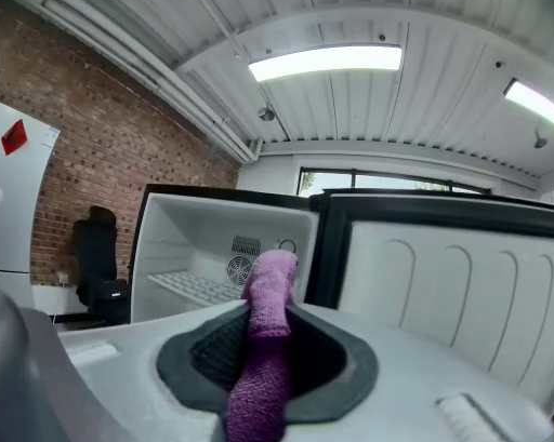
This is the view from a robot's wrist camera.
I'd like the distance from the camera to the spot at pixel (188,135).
1.85 m or so.
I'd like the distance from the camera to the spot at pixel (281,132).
2.43 m or so.
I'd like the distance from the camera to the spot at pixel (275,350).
0.08 m or so.
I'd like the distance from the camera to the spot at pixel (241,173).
2.97 m or so.
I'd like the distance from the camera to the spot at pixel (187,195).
0.29 m or so.
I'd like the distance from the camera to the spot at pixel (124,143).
1.16 m or so.
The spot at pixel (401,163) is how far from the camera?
Close to 2.10 m.
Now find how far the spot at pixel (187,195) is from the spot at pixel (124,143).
Approximately 1.74 m.
